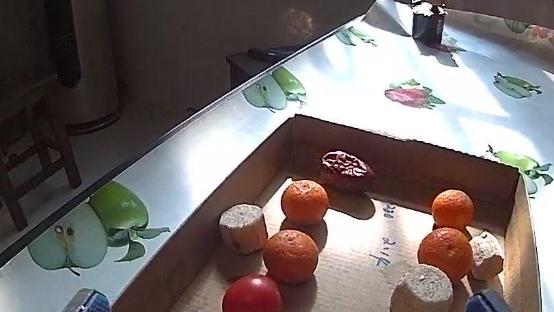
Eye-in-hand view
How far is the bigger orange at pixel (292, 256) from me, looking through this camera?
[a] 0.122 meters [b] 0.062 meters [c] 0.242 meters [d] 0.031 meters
c
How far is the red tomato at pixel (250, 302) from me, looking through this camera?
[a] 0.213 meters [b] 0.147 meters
a
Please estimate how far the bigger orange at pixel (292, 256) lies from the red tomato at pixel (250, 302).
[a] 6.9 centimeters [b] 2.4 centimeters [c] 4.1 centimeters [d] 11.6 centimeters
c
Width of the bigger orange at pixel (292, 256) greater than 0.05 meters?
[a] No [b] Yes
a
